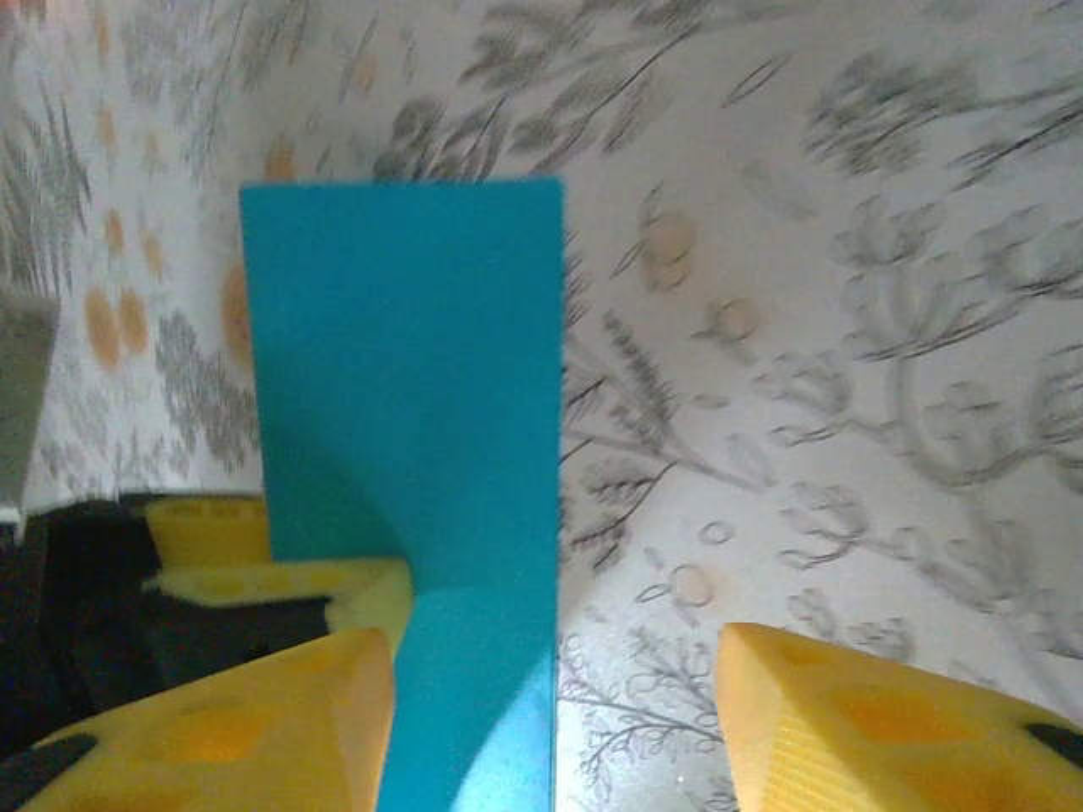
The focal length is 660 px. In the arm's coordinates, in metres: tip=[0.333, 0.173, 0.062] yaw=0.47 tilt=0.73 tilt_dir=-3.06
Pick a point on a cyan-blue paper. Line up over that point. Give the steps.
Cyan-blue paper: pixel (403, 303)
Going straight down, the gripper lands at: (712, 548)
Offset right in the picture ≈ -0.079 m
Offset up in the picture ≈ 0.048 m
Picture right, in the arm's axes = (cos(yaw), sin(yaw)) = (cos(0.47), sin(0.47)) = (0.892, 0.453)
Picture up, in the arm's axes = (-sin(yaw), cos(yaw)) = (-0.453, 0.892)
Move = offset right × picture right + offset up × picture up = -0.079 × (0.892, 0.453) + 0.048 × (-0.453, 0.892) = (-0.092, 0.007) m
New position = tip + move = (0.333, 0.173) + (-0.092, 0.007) = (0.241, 0.180) m
Length of the move = √((-0.092)² + 0.007²) = 0.092 m
Lined up to begin with (within 0.02 m)? 0.092 ≥ 0.02, so no
